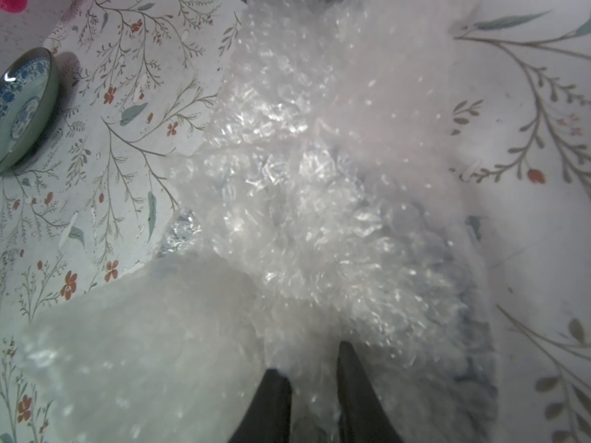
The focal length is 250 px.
distance from camera to the surface at (85,219) = 21.5cm
excess range of the surface at (122,200) relative to the surface at (584,110) = 11.3cm
distance camera to the surface at (434,114) = 11.2cm
camera range to the surface at (410,394) = 8.9cm
